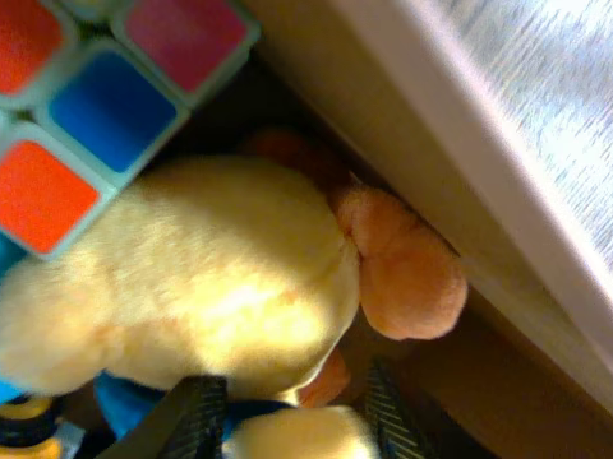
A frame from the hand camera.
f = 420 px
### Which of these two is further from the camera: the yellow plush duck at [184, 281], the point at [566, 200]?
the point at [566, 200]

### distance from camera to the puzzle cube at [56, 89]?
0.065 metres

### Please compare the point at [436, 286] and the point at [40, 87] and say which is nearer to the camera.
the point at [40, 87]

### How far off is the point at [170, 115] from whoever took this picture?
0.070 metres

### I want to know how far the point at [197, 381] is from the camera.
0.078 metres

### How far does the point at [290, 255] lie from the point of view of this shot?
0.085 metres

